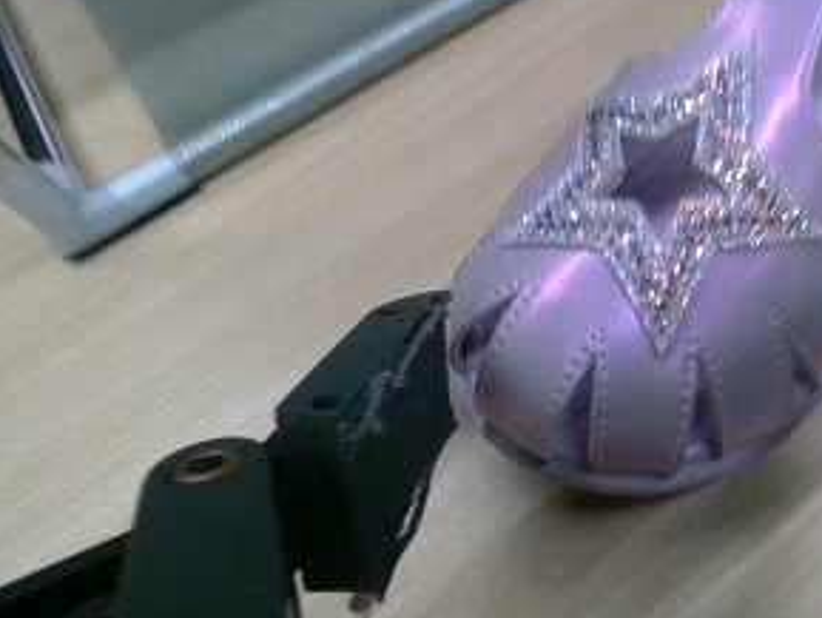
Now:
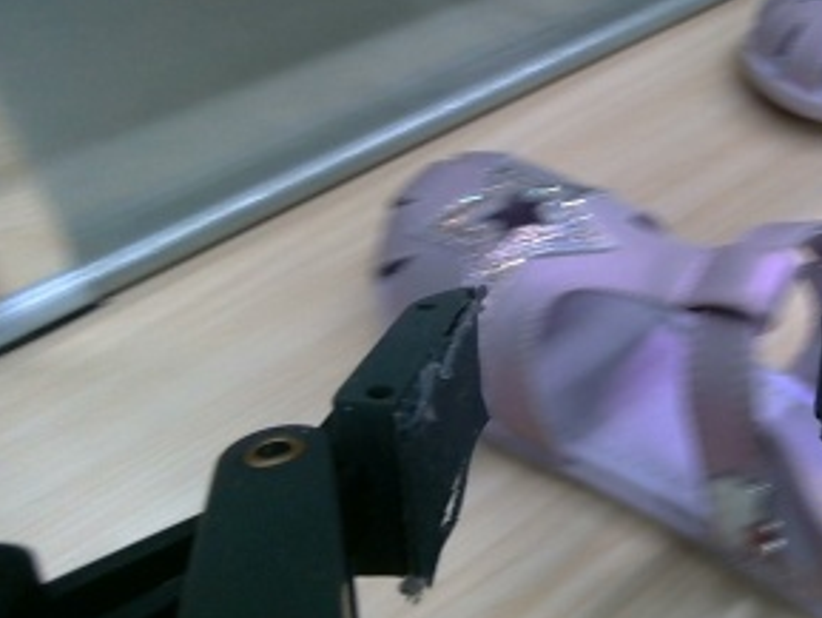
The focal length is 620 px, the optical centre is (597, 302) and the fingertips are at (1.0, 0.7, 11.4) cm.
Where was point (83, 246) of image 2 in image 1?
[177, 135]
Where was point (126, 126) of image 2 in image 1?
[211, 19]
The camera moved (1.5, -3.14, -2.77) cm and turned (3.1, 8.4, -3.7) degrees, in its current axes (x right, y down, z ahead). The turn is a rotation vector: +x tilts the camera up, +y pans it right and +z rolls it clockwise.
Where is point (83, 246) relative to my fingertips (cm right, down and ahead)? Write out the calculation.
In image 1: (177, 135)
Lens distortion: small
Corrected for the turn = (177, 135) rotated by (-3.1, -8.4, 3.7) degrees = (49, 120)
Parallax in y = 120 − 246 = -126 px
Pixels from centre = 120 − 302 = -182 px
Depth = (focal length × move down − pixels from centre × move ahead) / parallax = (620 × (-3.14) − (-182) × (-2.77)) / (-126) = (-1946.8 − 504.14) / (-126) = -2450.94 / (-126) = 19.5 cm
Right of the camera ≈ -16.4 cm
Down from the camera ≈ -1.8 cm
Offset = (right, down, depth) − fingertips = (-16.4, -1.8, 19.5) − (1.0, 0.7, 11.4) = (-17.4, -2.5, 8.1) cm
Between the fingers? no
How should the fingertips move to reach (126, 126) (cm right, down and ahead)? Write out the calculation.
In image 1: (211, 19)
Lens distortion: small
Corrected for the turn = (211, 19) rotated by (-3.1, -8.4, 3.7) degrees = (104, 2)
Parallax in y = 2 − 126 = -124 px
Pixels from centre = 2 − 302 = -300 px
Depth = (focal length × move down − pixels from centre × move ahead) / parallax = (620 × (-3.14) − (-300) × (-2.77)) / (-124) = (-1946.8 − 831) / (-124) = -2777.8 / (-124) = 22.4 cm
Right of the camera ≈ -17.2 cm
Down from the camera ≈ -6.4 cm
Offset = (right, down, depth) − fingertips = (-17.2, -6.4, 22.4) − (1.0, 0.7, 11.4) = (-18.2, -7.1, 11.0) cm
Between the fingers? no
